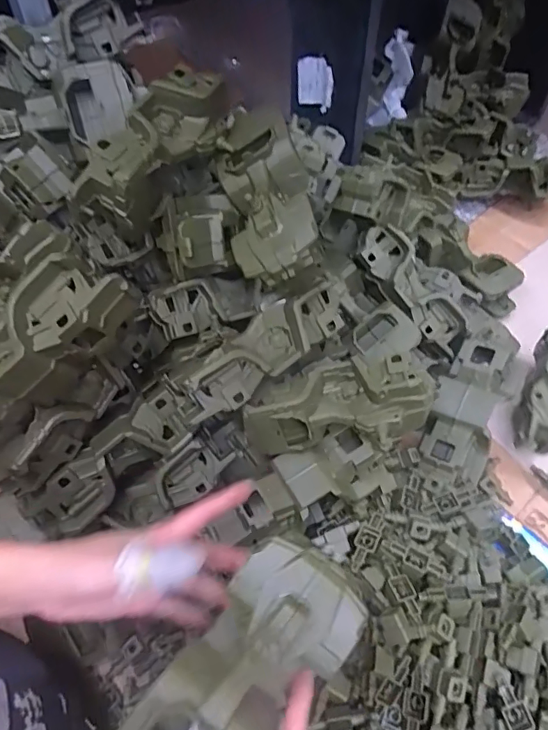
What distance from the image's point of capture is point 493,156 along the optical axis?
2.874 ft

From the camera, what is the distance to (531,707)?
1.302 feet

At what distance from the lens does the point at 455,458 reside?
0.54 m

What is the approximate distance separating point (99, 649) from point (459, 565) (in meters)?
0.35

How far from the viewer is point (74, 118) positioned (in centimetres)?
52.9

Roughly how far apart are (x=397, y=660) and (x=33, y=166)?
1.793 feet

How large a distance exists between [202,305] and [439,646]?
40.1 centimetres

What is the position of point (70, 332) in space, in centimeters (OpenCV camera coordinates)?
(-15.4, -2.2, 39.1)

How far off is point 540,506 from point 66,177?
2.017 ft

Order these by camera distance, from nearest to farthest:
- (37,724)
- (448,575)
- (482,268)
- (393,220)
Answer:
1. (37,724)
2. (448,575)
3. (393,220)
4. (482,268)

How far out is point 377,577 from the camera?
18.09 inches

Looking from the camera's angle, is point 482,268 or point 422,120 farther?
point 422,120

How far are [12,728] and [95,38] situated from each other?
625 millimetres

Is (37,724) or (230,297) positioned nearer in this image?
(37,724)

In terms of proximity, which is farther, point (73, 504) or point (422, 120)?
point (422, 120)

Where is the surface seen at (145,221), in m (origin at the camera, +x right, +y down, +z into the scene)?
(-0.118, -0.129, 0.480)

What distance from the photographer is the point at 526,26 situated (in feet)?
3.04

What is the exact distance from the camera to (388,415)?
17.75 inches

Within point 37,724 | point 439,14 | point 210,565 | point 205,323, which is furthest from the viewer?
point 439,14

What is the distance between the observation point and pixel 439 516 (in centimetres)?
50.1

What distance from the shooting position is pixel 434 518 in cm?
49.9

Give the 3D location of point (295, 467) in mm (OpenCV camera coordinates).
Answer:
(23, 106, 498)

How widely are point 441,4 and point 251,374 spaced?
81.5 cm
